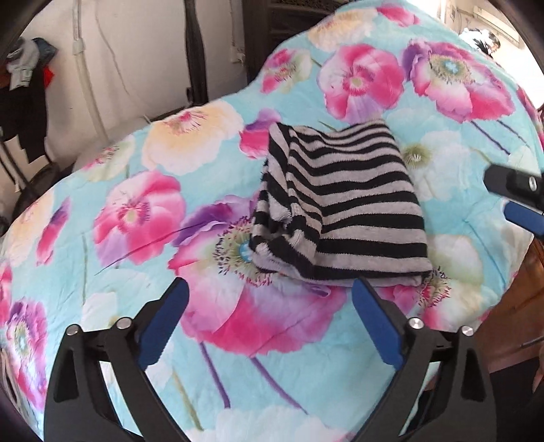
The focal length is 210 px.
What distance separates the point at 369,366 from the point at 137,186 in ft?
1.518

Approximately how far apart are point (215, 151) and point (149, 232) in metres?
0.201

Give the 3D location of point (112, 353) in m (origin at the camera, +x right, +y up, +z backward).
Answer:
(-0.053, -0.044, -0.045)

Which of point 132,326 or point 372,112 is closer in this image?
point 132,326

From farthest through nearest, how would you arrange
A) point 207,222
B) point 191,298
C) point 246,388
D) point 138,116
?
point 138,116 > point 207,222 > point 191,298 > point 246,388

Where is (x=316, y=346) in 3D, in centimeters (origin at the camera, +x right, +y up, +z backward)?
(5.2, -13.8, -20.1)

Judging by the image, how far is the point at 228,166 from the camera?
368mm

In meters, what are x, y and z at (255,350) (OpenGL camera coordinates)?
(-0.015, -0.142, -0.202)

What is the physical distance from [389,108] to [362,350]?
379mm

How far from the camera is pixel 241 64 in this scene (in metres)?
0.772

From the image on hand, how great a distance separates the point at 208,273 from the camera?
26.0cm

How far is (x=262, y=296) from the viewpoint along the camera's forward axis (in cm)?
24.2

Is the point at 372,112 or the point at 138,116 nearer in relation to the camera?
the point at 372,112

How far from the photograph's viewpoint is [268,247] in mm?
168

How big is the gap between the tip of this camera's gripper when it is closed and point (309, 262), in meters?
0.058

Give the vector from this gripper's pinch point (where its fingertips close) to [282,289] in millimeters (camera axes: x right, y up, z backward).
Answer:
(15, -47, -115)

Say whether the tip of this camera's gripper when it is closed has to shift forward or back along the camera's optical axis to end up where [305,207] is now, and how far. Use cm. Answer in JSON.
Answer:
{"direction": "forward", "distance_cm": 8.0}

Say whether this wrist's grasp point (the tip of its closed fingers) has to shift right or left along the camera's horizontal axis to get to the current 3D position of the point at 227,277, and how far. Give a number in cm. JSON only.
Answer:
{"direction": "left", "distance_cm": 5.4}

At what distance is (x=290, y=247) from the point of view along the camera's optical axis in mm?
167

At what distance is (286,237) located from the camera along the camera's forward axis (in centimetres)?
17.2

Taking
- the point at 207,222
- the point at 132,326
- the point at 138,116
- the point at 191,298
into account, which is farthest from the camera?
the point at 138,116

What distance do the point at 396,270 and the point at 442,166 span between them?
0.188 meters

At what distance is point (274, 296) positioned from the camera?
0.241 metres

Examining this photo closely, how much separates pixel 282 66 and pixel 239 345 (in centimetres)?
61.8

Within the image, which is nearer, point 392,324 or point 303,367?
point 392,324

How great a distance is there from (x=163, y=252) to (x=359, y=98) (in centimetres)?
43.9

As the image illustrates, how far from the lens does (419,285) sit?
0.212m
